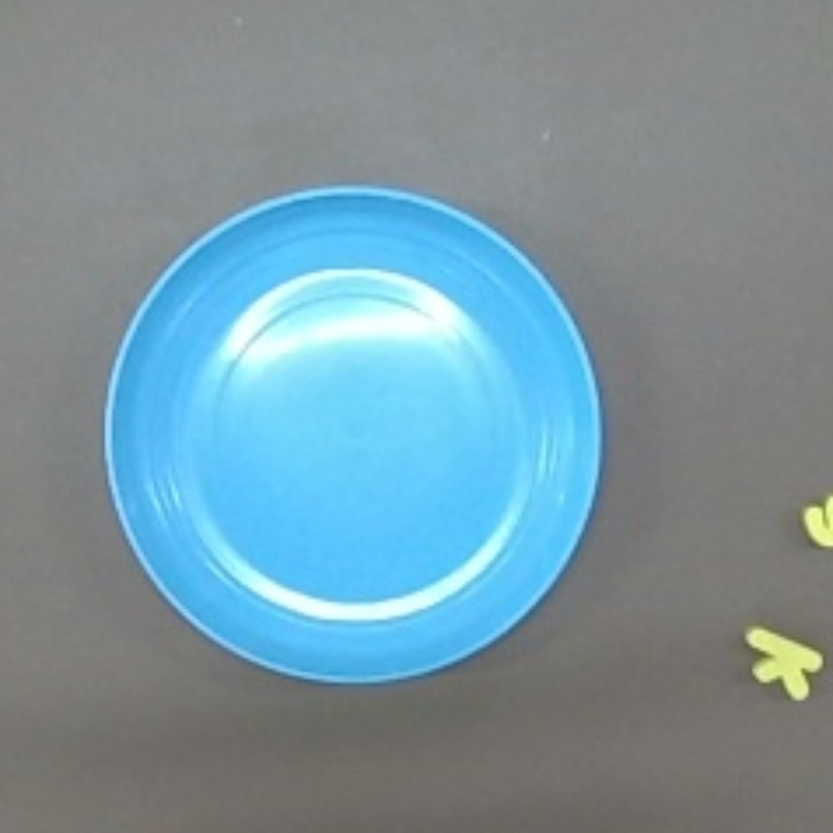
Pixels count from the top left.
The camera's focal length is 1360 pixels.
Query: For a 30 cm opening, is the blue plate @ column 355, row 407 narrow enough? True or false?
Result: True.
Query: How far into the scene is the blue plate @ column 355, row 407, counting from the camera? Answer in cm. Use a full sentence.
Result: The z-distance from the camera to the blue plate @ column 355, row 407 is 56 cm.
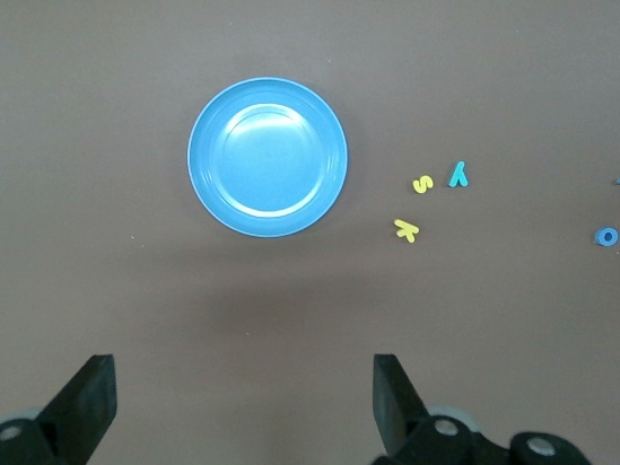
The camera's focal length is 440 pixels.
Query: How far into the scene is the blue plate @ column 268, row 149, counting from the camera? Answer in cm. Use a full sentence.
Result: The z-distance from the camera to the blue plate @ column 268, row 149 is 56 cm.
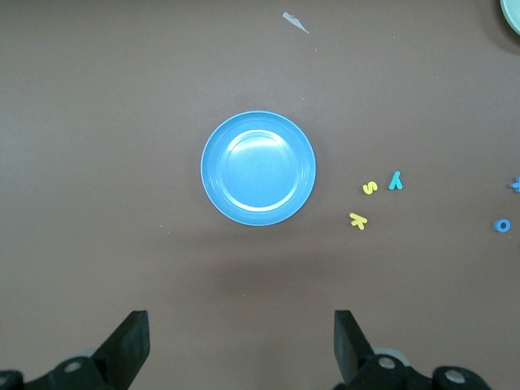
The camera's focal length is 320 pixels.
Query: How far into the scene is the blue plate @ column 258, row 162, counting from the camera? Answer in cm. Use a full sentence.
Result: The z-distance from the camera to the blue plate @ column 258, row 162 is 56 cm.
